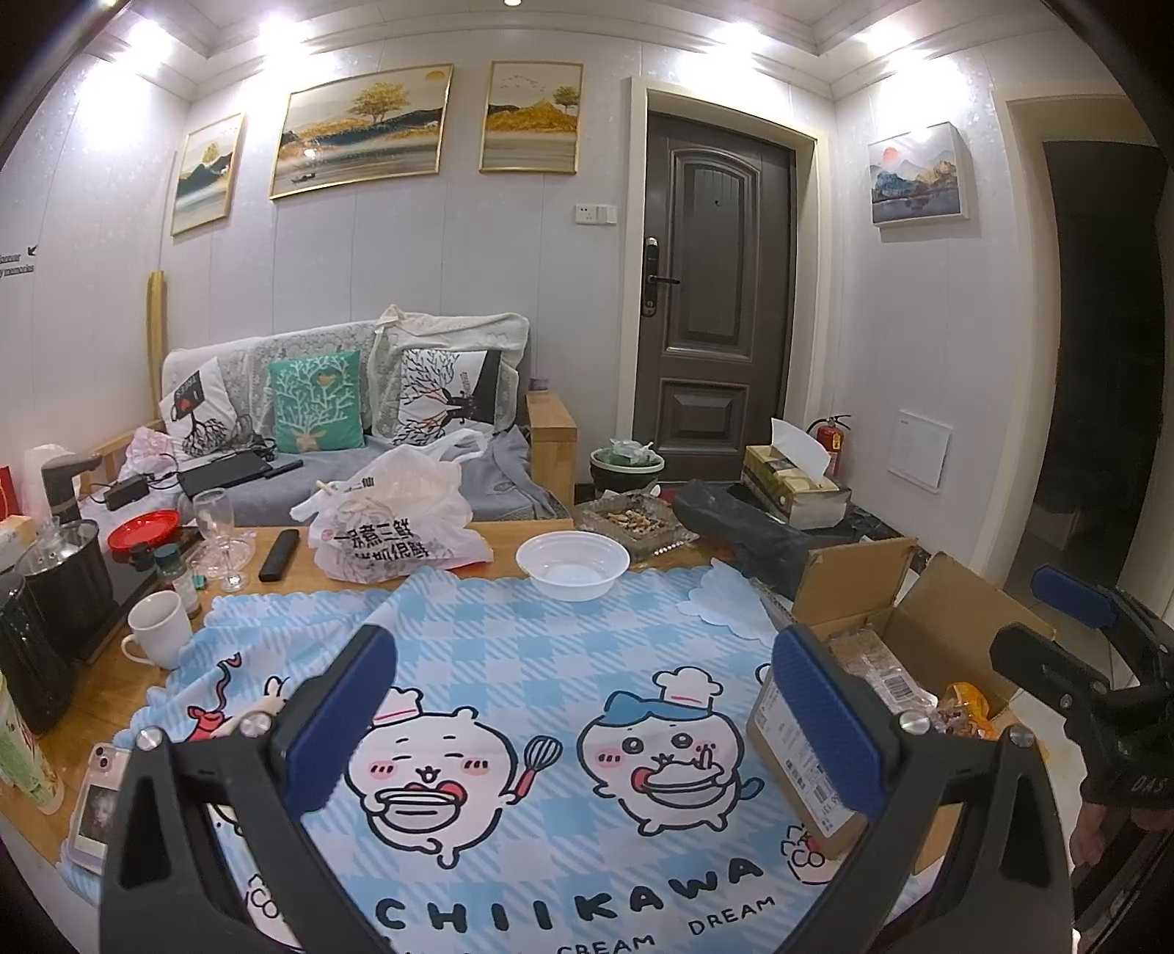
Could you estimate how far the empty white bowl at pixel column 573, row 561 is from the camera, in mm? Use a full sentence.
Measured from the camera, the empty white bowl at pixel column 573, row 561 is 596 millimeters away.
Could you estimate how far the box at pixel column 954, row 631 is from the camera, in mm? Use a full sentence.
Measured from the camera, the box at pixel column 954, row 631 is 261 millimeters away.
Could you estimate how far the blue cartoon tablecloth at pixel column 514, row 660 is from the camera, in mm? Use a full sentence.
Measured from the camera, the blue cartoon tablecloth at pixel column 514, row 660 is 425 millimeters away.
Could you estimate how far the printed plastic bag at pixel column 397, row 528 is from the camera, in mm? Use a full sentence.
Measured from the camera, the printed plastic bag at pixel column 397, row 528 is 485 millimeters away.
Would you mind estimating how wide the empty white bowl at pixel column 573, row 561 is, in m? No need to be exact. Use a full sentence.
The empty white bowl at pixel column 573, row 561 is roughly 0.14 meters across.
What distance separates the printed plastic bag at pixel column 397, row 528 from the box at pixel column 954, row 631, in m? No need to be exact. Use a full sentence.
distance from the printed plastic bag at pixel column 397, row 528 to the box at pixel column 954, row 631 is roughly 0.57 meters
